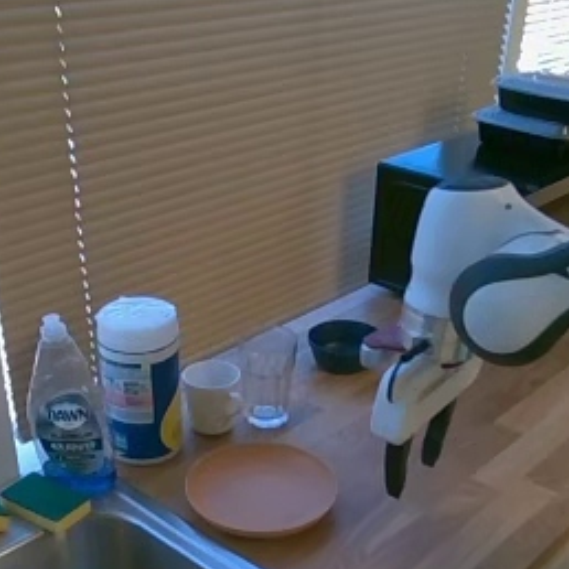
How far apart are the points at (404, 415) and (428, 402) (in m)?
0.06
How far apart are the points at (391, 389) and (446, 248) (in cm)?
14.6
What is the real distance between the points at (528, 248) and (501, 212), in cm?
6.0
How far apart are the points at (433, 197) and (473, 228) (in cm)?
5.1
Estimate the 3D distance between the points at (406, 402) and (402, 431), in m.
0.03
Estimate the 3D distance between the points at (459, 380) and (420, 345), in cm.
11.4
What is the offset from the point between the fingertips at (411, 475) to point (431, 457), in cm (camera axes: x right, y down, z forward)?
2.9, -1.9, 2.2
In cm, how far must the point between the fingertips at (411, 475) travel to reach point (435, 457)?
4.2
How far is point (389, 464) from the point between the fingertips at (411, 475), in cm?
6.8
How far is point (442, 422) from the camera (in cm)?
102.3
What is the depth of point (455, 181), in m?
0.85
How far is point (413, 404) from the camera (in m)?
0.90
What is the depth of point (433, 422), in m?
1.03
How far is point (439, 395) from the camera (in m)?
0.95
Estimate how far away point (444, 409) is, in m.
1.01
